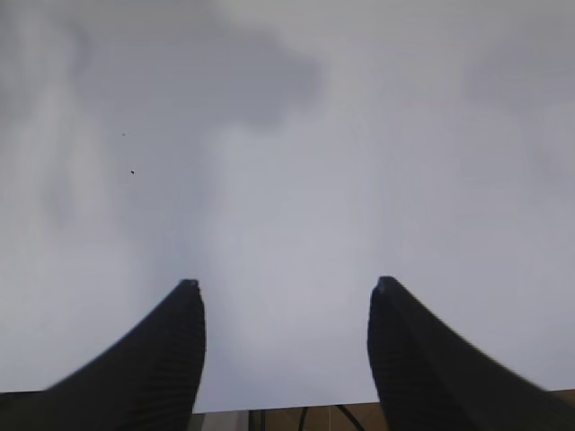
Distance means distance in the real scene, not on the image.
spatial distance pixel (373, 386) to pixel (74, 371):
22 cm
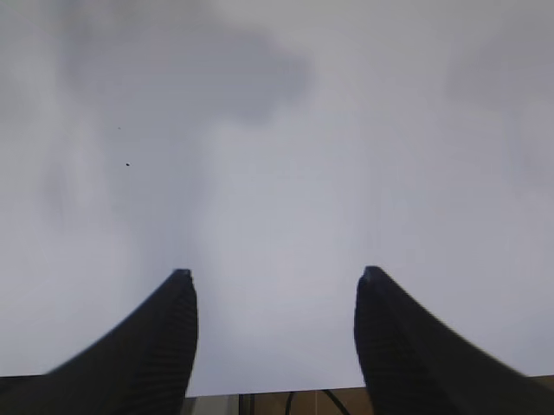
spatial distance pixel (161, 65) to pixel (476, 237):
27 cm
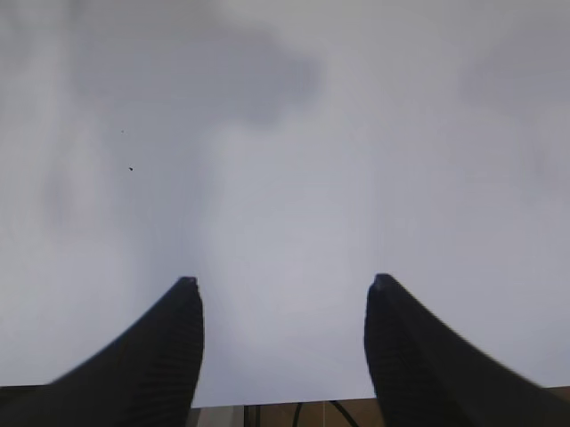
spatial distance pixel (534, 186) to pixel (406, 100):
12 cm
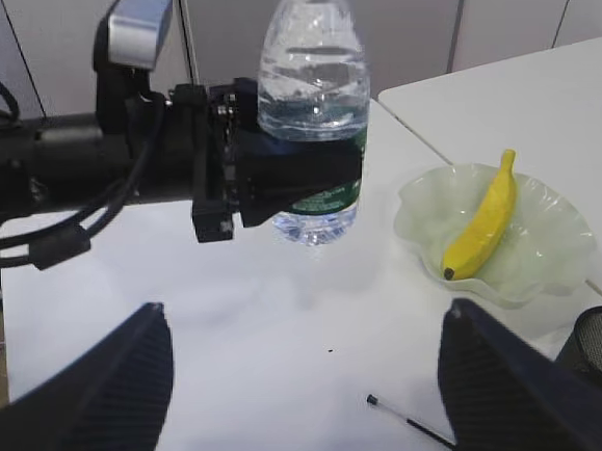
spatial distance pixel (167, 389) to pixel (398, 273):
50 cm
